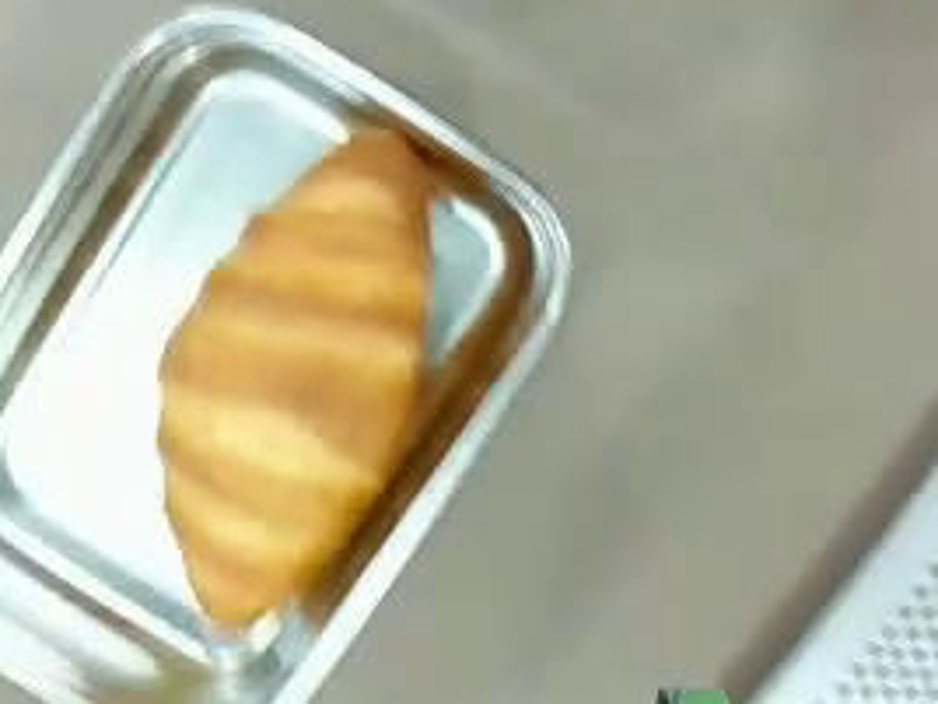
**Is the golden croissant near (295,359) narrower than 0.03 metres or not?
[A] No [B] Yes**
A

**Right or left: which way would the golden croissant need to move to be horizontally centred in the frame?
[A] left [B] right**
B

